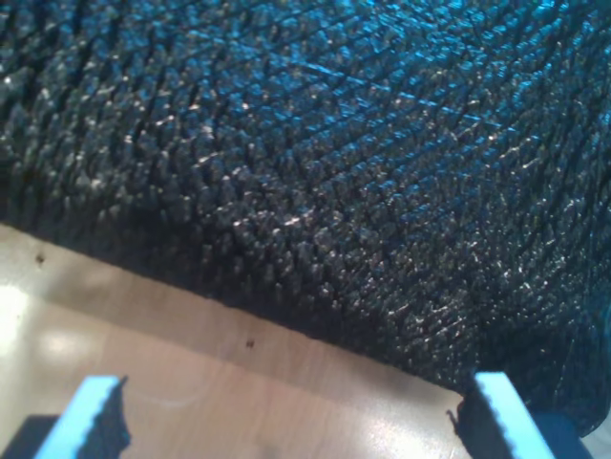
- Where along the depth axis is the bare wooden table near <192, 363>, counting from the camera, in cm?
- 30.5 centimetres.
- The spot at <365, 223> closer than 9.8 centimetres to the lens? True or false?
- False.
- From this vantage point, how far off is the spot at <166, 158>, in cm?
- 20.6 centimetres.
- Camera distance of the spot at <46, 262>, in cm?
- 28.2 centimetres.
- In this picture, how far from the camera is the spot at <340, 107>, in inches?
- 9.0 inches.
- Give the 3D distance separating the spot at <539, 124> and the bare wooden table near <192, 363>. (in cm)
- 20.6 centimetres.
